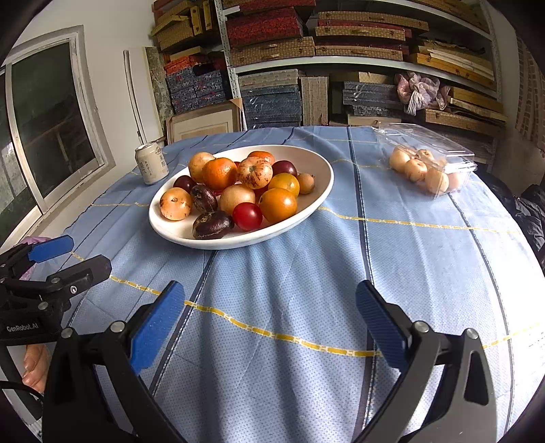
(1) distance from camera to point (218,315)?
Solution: The depth is 0.164 m.
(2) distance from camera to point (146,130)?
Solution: The depth is 1.292 m.
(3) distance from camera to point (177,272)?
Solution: The depth is 0.210 m.
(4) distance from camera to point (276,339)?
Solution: The depth is 0.141 m.
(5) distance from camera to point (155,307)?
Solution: The depth is 0.081 m.
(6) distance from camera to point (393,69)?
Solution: The depth is 0.896 m.
